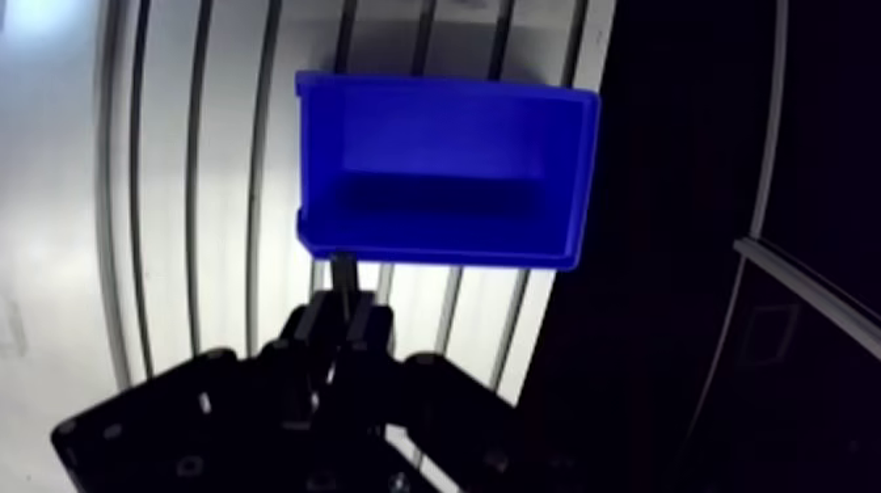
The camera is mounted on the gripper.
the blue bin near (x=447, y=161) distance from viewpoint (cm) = 33
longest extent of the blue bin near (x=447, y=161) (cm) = 17
